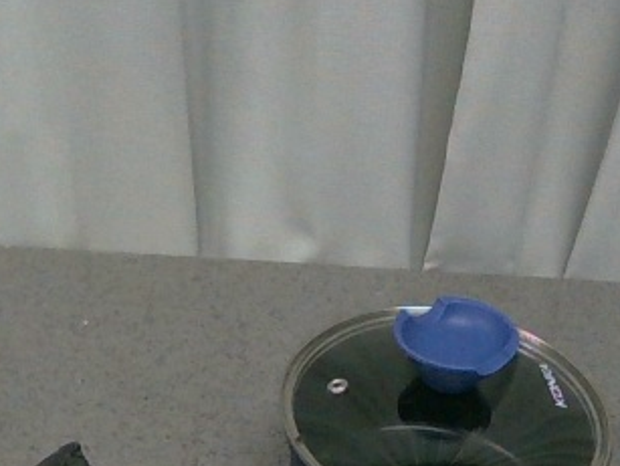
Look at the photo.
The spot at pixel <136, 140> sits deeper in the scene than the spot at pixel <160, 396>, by 12 cm.
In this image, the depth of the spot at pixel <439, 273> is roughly 70 cm.
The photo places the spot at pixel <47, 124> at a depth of 67 cm.
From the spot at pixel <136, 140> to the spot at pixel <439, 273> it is 28 cm.
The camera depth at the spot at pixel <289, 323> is 63 cm.
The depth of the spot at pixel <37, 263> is 70 cm.
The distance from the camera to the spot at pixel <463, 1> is 61 cm.
